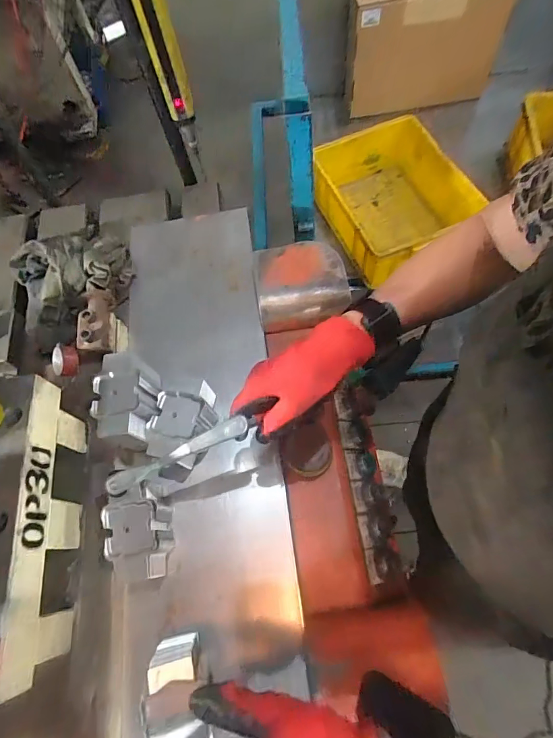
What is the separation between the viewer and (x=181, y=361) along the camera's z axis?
57.9 centimetres

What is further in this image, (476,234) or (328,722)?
(476,234)

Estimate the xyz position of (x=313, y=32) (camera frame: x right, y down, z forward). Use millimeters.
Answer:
(92, -843, 1028)

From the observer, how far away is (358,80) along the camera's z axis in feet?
3.389

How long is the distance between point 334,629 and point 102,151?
2754mm

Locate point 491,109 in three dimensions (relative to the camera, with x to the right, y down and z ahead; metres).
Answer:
(0.554, -0.667, 1.054)

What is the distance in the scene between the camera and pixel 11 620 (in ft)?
1.169

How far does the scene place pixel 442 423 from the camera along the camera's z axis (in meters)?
0.387

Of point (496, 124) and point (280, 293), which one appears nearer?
point (280, 293)

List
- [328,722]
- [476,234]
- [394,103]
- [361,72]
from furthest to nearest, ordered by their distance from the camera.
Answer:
[394,103] > [361,72] > [476,234] > [328,722]

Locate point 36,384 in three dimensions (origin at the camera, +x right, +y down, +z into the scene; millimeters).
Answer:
(-260, 16, 445)

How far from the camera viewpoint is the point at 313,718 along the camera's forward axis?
0.282m

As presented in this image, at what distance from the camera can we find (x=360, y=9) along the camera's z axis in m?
0.911

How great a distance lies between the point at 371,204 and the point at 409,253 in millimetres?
273

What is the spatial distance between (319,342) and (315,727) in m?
0.283

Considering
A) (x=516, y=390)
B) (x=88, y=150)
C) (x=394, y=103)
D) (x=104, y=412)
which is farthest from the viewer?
(x=88, y=150)

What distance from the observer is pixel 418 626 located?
43.1 centimetres

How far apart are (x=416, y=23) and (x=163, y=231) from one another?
0.836 m

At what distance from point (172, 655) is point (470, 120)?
4.163 ft

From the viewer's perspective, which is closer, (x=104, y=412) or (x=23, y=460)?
(x=23, y=460)

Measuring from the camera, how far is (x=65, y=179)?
223.5cm

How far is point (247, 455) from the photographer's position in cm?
51.7

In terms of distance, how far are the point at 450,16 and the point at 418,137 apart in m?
0.321
